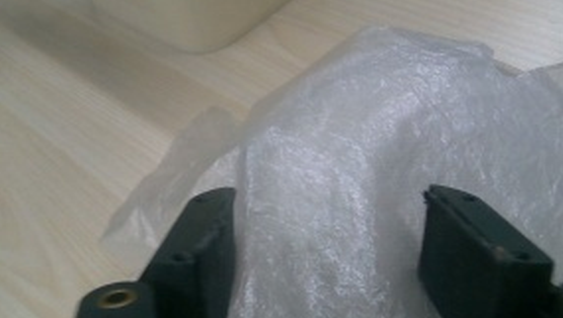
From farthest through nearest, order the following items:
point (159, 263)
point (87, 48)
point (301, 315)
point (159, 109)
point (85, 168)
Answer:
point (87, 48) → point (159, 109) → point (85, 168) → point (301, 315) → point (159, 263)

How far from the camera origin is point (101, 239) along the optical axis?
0.199 m

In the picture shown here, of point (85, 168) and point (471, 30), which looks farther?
point (471, 30)

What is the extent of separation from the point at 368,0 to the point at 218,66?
0.363 feet

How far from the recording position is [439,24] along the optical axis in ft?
0.877

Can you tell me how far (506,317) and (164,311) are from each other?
58 mm

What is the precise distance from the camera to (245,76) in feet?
0.847

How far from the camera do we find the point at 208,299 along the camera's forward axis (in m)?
0.074

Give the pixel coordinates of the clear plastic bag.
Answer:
(425, 139)

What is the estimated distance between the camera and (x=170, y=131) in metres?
0.238

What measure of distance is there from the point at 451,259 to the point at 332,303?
1.17 inches

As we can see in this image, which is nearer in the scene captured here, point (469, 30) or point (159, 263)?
point (159, 263)

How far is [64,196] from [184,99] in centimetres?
8.3

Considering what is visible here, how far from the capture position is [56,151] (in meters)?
0.238

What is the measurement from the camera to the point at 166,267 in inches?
2.75

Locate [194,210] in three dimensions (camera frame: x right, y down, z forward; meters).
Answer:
(-0.018, 0.011, 0.091)

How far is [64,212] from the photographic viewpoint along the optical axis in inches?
8.30

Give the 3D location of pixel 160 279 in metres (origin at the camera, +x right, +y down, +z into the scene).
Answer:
(-0.020, 0.020, 0.070)
